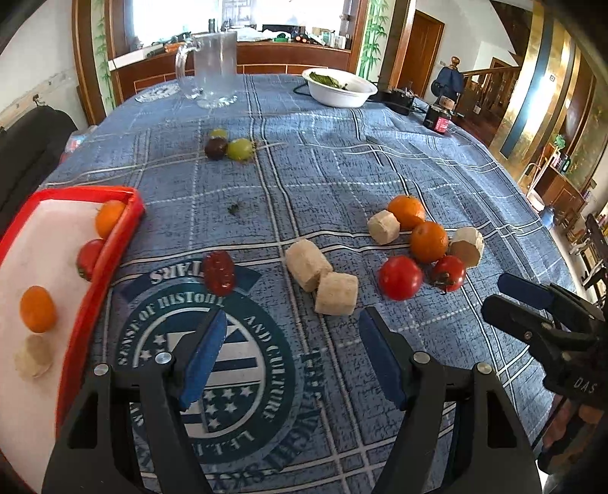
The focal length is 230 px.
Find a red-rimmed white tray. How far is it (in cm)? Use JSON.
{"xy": [114, 250], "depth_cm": 13.4}
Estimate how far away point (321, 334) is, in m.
0.142
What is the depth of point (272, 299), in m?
0.154
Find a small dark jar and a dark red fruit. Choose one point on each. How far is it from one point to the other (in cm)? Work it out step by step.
Small dark jar: at (436, 120), depth ~ 39.3 cm
Dark red fruit: at (219, 271), depth ~ 14.6 cm
Offset across the image ~ 48.0 cm
Depth offset = 39.3 - 14.6 = 24.7 cm
Straight-line distance = sqrt(offset across the image**2 + depth offset**2) = sqrt(48.0**2 + 24.7**2) = 54.0 cm
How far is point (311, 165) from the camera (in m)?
0.250
